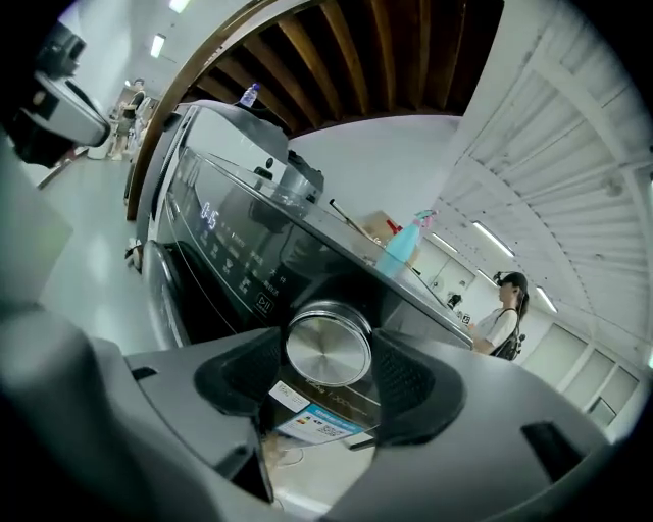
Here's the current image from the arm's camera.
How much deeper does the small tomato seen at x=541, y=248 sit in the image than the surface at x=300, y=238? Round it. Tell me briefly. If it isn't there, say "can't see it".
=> can't see it
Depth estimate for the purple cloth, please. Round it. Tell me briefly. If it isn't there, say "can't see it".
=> can't see it
Do you see a blue spray bottle anywhere? Return a boolean.
=> True
